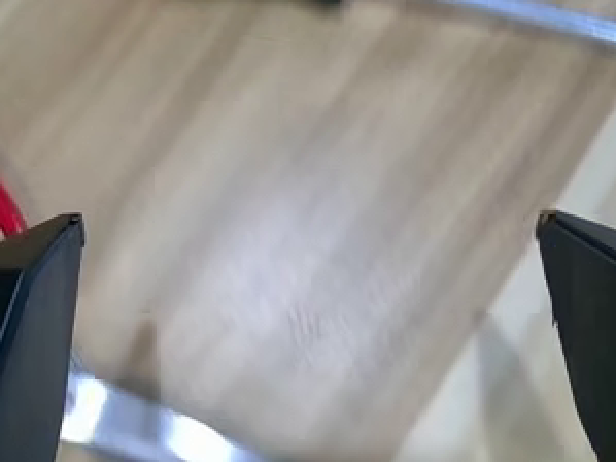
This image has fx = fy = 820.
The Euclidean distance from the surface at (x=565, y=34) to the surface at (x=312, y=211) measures 7.9 centimeters.
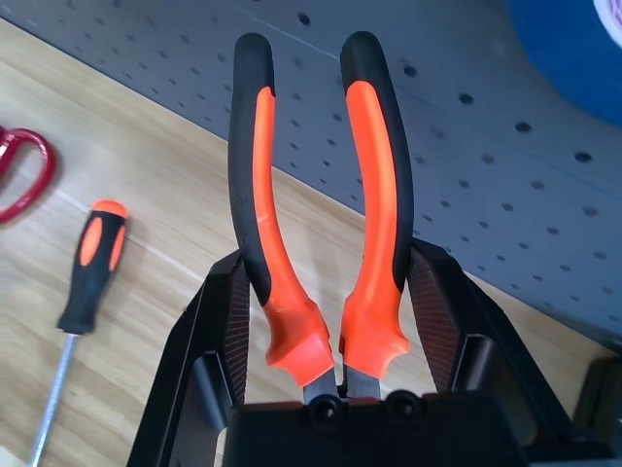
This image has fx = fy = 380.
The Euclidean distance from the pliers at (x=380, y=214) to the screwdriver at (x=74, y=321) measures 20.7 centimeters.
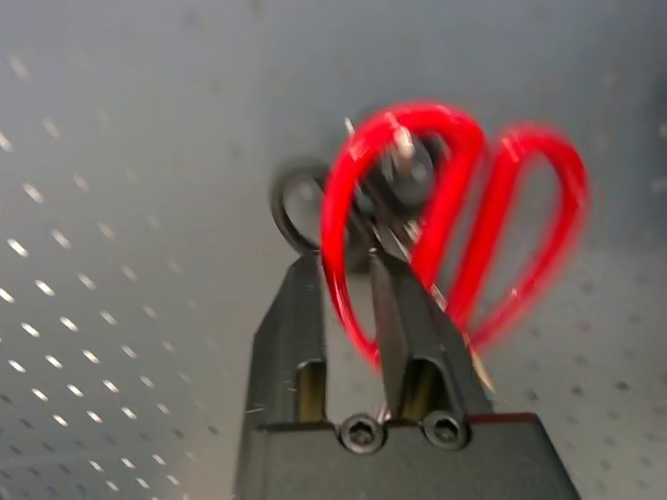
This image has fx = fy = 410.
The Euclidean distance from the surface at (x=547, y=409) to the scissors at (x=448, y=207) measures 17.9 centimeters.
